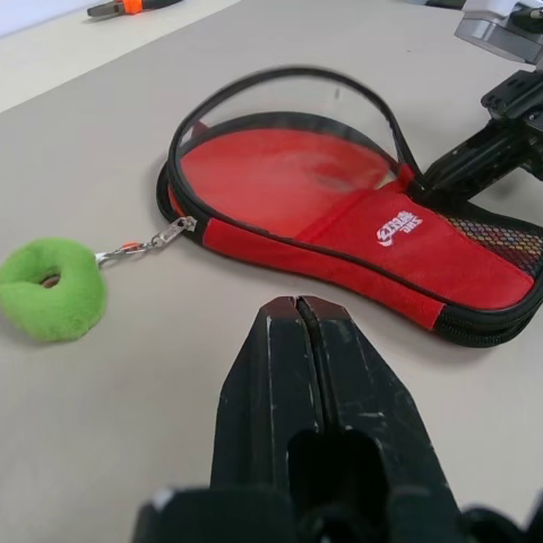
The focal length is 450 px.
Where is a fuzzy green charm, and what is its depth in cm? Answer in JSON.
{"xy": [49, 287], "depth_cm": 23.3}
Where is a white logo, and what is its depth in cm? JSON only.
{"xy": [406, 221], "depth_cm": 26.1}
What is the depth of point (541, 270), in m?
0.240
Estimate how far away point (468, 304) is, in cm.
22.4
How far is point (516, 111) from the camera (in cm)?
24.7
